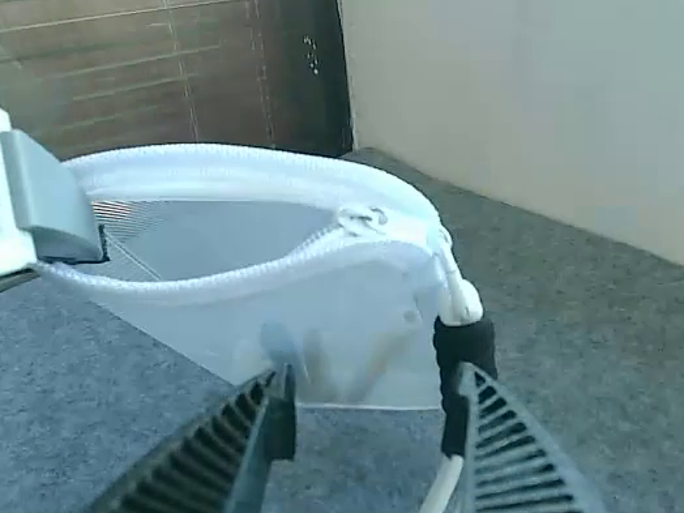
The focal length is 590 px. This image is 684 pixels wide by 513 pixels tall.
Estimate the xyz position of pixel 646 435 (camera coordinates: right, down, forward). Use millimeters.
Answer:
(172, 101, 331)

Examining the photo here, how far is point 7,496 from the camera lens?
0.341m

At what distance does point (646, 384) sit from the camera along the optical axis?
36.4cm

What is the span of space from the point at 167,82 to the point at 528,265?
1.247 ft

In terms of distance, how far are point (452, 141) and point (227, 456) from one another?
1.802 ft

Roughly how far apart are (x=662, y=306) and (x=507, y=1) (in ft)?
0.878

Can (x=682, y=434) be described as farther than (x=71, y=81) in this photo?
No

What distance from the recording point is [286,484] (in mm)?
328

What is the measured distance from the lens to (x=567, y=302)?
443 millimetres

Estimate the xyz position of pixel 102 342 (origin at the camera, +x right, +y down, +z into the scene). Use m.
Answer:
(-0.187, 0.067, 0.459)

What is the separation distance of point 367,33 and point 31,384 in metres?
0.466

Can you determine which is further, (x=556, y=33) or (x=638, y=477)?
(x=556, y=33)

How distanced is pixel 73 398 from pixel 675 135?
46.5 centimetres

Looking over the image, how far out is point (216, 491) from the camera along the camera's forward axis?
0.090 meters

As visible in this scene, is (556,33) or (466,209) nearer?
(556,33)

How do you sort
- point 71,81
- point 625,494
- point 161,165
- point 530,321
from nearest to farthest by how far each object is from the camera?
point 161,165, point 625,494, point 530,321, point 71,81

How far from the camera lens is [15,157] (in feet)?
0.439

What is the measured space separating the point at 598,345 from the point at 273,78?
42.6cm

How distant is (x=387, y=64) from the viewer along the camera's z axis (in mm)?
635

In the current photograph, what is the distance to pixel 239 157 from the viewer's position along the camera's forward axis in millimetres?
154

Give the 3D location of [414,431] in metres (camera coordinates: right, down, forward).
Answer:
(0.043, 0.105, 0.351)

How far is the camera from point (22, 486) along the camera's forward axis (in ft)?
1.137

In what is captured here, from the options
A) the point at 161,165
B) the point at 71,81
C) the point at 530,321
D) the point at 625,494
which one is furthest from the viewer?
the point at 71,81
